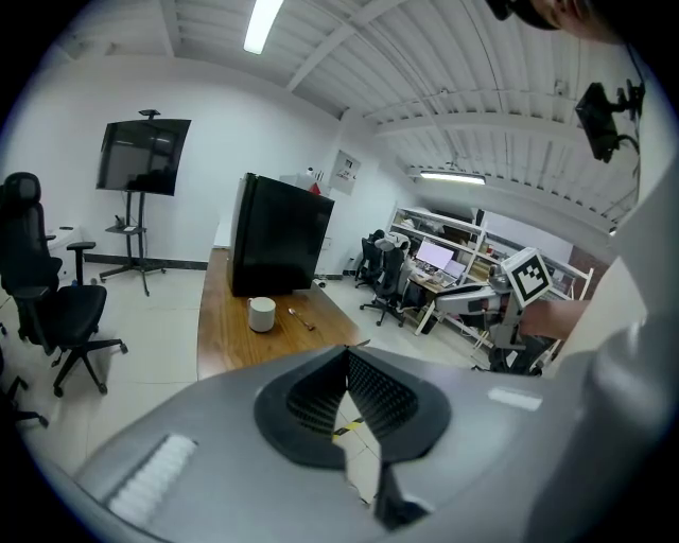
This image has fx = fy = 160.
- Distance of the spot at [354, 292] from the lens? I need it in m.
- 2.859 m
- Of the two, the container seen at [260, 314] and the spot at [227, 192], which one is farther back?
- the spot at [227, 192]
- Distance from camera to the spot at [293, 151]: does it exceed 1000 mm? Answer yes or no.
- yes
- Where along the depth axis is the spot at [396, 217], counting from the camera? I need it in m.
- 3.588 m
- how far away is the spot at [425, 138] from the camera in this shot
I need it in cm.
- 201.7 cm
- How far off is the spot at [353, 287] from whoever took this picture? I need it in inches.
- 118.4 in
